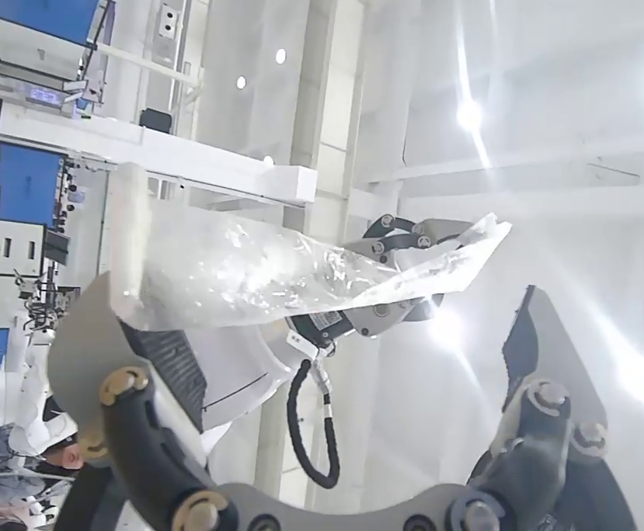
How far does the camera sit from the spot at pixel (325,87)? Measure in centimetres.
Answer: 830.9cm
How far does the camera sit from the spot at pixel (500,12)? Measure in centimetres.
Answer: 686.1cm
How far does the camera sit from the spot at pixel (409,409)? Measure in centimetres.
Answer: 790.0cm
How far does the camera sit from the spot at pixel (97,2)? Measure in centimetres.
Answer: 348.3cm
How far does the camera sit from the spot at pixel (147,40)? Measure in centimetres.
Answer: 810.5cm
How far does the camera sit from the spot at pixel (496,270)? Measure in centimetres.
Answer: 663.1cm
